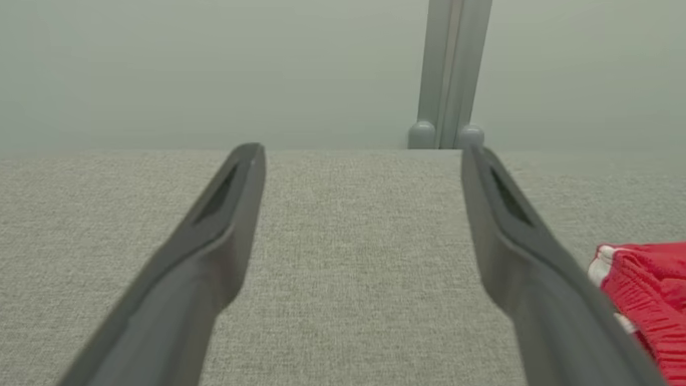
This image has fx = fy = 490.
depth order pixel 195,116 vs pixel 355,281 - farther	pixel 195,116
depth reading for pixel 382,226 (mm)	305
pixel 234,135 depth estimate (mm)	701
